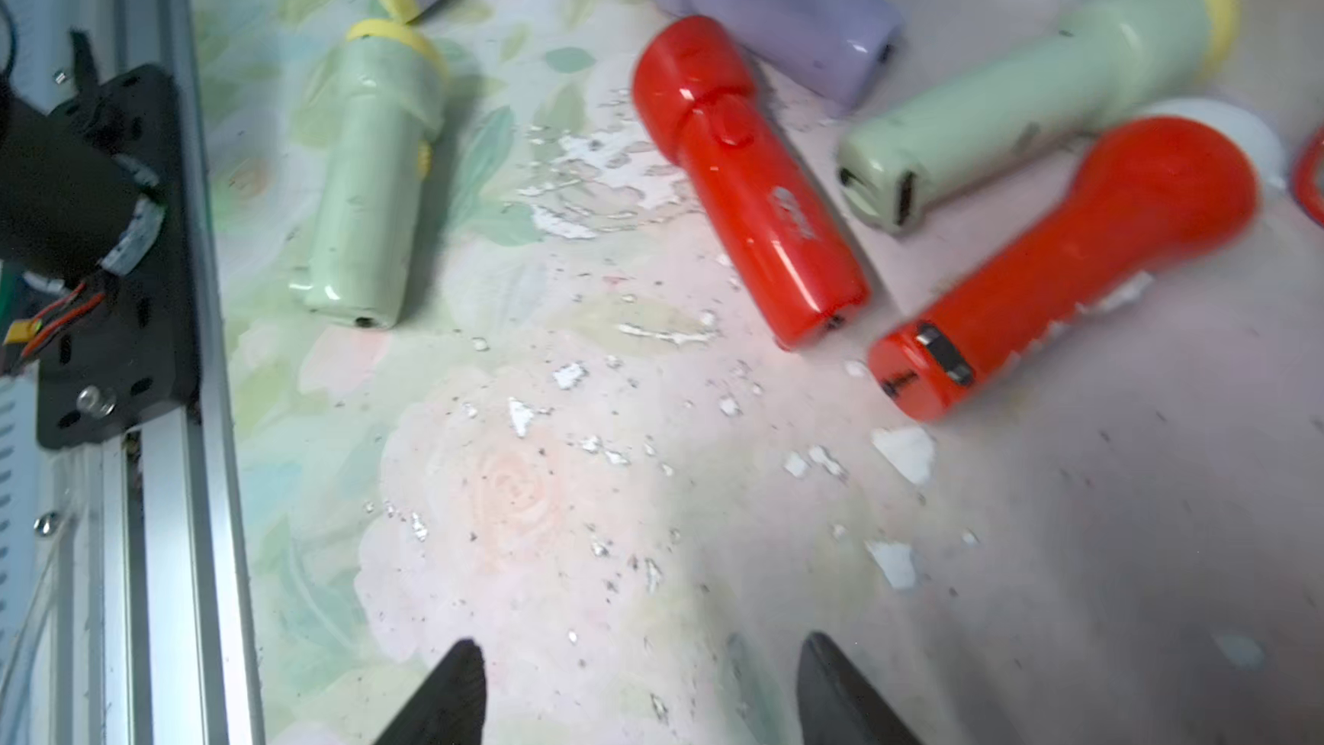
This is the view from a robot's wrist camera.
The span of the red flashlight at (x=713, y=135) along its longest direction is 11.8 cm.
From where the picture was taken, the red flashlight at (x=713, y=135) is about 18.3 cm away.
